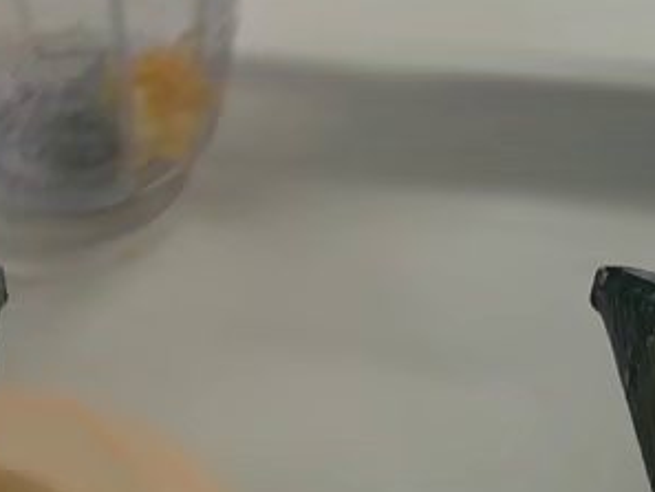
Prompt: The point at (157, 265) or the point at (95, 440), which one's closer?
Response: the point at (95, 440)

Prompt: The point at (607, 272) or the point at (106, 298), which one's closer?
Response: the point at (607, 272)

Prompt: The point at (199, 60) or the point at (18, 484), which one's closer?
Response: the point at (18, 484)

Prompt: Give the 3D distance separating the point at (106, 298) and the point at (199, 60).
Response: ~8.2 cm

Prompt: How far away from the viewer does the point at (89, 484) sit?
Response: ~21.1 cm

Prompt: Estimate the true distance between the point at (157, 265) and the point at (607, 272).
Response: ~20.5 cm

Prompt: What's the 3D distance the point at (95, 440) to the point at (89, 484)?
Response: ~1.3 cm

